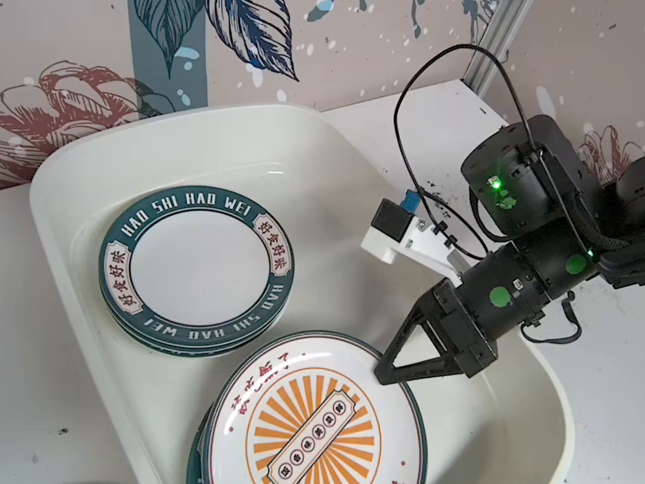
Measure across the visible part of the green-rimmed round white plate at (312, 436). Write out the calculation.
Physical size ≈ 18.4 cm
Edges: (202, 461), (425, 461)
Size in pixels = 425 - 202 = 223 px
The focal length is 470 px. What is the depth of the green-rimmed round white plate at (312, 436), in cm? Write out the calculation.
Distance = focal length × physical size / size in pixels = 470 × 18.4 / 223 = 38.8 cm
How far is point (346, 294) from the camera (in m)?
0.518
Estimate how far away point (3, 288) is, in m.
0.420
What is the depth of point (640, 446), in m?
0.508
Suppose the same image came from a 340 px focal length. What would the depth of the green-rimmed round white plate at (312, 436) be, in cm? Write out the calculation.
Distance = focal length × physical size / size in pixels = 340 × 18.4 / 223 = 28.1 cm
